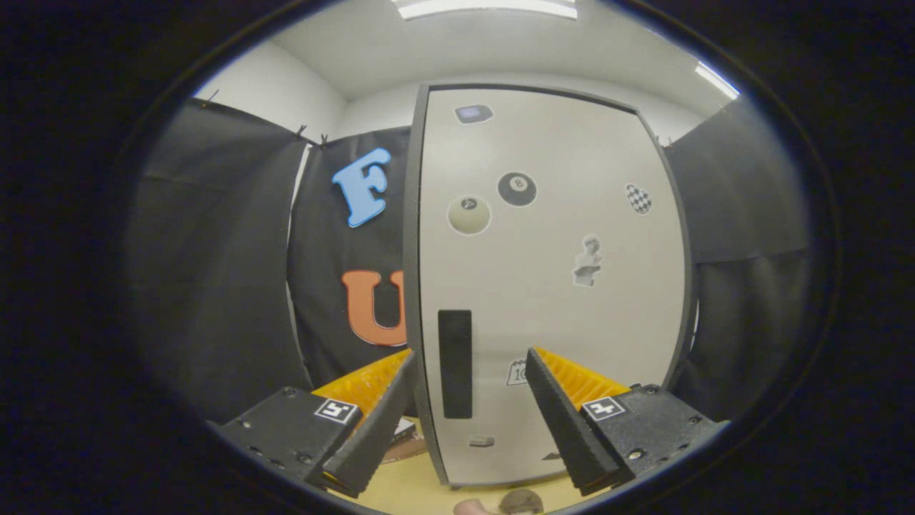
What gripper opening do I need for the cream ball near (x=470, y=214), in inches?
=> 1.8
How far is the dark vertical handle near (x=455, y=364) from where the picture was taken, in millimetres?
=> 231
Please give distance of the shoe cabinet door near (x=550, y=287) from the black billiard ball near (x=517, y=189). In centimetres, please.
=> 12.6
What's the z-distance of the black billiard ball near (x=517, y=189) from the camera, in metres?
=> 0.238
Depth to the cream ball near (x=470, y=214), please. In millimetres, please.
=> 240
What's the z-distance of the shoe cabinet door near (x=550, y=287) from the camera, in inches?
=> 9.2
